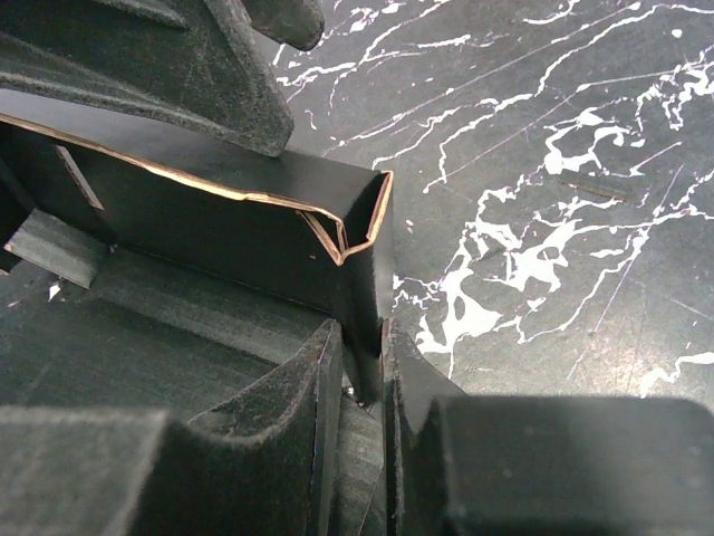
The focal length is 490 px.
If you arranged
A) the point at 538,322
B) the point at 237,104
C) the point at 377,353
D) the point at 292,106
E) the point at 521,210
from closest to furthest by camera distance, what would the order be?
the point at 237,104 < the point at 377,353 < the point at 538,322 < the point at 521,210 < the point at 292,106

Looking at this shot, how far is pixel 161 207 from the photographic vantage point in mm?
170

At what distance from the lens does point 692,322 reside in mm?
170

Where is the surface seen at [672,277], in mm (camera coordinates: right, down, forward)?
(121, 4, 178)

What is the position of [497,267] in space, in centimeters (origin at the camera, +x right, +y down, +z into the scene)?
(5.6, 0.0, 19.0)

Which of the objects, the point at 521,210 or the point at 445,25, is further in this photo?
the point at 445,25

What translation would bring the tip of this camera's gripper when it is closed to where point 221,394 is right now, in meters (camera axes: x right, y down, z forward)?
(-0.051, 0.028, 0.033)

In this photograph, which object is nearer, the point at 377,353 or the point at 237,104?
the point at 237,104

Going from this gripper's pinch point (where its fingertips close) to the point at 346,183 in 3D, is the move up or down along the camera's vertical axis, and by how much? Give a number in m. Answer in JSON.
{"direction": "up", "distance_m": 0.040}

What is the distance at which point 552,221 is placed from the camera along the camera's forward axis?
19.5 centimetres

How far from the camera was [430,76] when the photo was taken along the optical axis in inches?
9.44

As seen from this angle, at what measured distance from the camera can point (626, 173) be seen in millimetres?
200

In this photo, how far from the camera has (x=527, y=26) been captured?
0.247m

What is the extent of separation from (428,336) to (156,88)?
0.395 ft

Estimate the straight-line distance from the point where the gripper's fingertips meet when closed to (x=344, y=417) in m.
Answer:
0.041

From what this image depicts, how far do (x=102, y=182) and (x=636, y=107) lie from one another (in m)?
0.224

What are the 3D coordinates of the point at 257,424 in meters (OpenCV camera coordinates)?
(-0.014, 0.022, 0.070)

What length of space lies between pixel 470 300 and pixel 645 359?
0.066m

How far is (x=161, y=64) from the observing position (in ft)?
0.347

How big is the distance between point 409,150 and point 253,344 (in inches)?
4.32

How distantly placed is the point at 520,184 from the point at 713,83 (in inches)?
4.30

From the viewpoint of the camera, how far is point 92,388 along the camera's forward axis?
0.191 m

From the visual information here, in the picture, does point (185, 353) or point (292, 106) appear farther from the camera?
point (292, 106)

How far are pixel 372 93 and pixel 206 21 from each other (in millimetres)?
150

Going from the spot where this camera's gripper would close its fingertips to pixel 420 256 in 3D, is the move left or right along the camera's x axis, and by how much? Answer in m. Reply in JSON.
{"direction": "right", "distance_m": 0.025}

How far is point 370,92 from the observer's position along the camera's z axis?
0.240 m

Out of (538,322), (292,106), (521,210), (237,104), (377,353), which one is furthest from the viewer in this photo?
(292,106)
